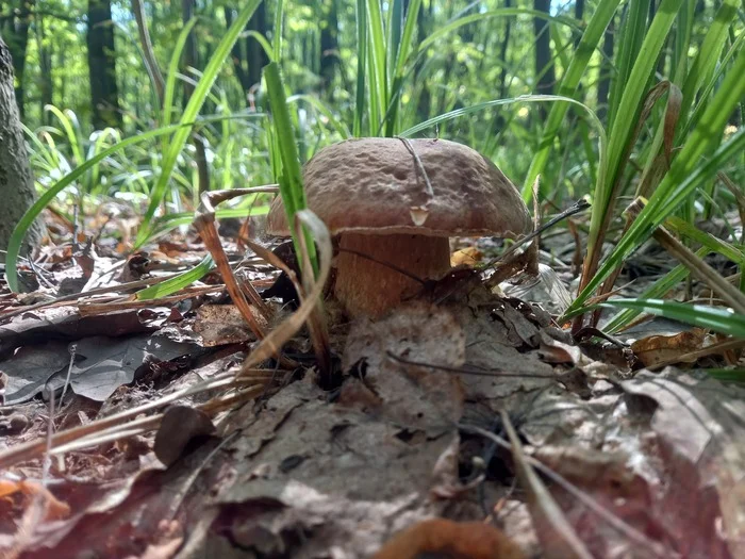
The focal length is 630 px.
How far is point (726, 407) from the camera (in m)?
0.20
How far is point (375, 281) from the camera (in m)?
0.27
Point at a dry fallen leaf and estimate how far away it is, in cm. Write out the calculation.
Pixel: (668, 346)
Opposite edges: (635, 354), (705, 339)
Size in pixels = √((705 - 635)² + (354 - 339)²) = 72 px
True size ≈ 3.0 cm
Depth = focal length · true size / size in pixels = 630 · 3.0 / 72 = 26.2 cm
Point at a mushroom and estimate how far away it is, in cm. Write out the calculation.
Pixel: (401, 212)
Opposite edges: (271, 233), (516, 191)
Size in pixels = √((516 - 271)² + (233 - 191)²) = 249 px
True size ≈ 9.8 cm
Depth = focal length · true size / size in pixels = 630 · 9.8 / 249 = 24.8 cm
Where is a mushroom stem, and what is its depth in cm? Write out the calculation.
Pixel: (381, 277)
Opposite edges: (334, 288), (449, 247)
Size in pixels = √((449 - 334)² + (288 - 247)²) = 122 px
True size ≈ 5.2 cm
Depth = focal length · true size / size in pixels = 630 · 5.2 / 122 = 26.9 cm
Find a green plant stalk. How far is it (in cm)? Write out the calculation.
Pixel: (287, 160)
Opposite edges: (270, 64), (315, 273)
Size in pixels = √((315 - 270)² + (273 - 64)²) = 214 px
True size ≈ 7.3 cm
Depth = focal length · true size / size in pixels = 630 · 7.3 / 214 = 21.5 cm
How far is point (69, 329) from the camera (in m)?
0.30
